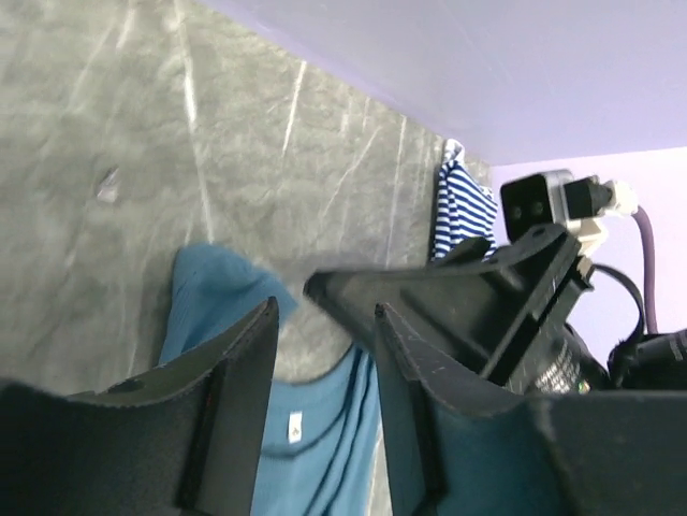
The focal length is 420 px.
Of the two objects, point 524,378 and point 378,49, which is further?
point 378,49

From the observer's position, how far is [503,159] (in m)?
0.628

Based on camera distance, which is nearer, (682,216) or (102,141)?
(102,141)

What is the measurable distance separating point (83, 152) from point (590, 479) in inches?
7.06

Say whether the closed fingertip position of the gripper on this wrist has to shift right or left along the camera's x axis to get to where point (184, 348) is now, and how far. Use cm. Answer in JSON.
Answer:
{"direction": "left", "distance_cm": 6.3}

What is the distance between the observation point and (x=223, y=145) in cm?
21.1

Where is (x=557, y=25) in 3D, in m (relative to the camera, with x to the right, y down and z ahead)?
(0.122, -0.133, 0.235)

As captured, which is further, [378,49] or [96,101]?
[378,49]

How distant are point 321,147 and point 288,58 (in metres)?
0.058

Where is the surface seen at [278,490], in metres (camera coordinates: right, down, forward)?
(-0.038, 0.138, 0.251)

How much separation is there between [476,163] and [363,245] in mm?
329

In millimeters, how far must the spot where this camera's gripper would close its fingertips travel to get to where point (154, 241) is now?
85

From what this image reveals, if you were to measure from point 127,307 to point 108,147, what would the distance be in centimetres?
6.4

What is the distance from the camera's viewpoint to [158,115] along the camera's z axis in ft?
0.592

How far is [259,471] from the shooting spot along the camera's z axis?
9.35 inches

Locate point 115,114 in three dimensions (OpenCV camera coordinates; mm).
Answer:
(-90, -58, 165)

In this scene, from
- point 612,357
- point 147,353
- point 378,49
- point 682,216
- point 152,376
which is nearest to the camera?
point 152,376

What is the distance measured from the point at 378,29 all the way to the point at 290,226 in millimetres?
123

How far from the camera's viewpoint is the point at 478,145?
1.740 ft

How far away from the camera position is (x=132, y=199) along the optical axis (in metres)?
0.172

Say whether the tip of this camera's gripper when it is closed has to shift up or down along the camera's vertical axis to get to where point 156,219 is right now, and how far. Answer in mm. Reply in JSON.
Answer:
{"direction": "up", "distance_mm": 35}

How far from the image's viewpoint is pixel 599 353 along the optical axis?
0.615m

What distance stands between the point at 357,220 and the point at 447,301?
14.2cm

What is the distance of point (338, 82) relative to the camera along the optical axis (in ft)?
0.973

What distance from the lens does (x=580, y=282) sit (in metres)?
0.201

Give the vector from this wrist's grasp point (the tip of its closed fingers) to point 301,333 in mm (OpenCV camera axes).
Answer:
(-20, 29, 118)

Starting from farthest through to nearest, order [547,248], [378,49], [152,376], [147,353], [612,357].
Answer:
[378,49], [612,357], [547,248], [147,353], [152,376]
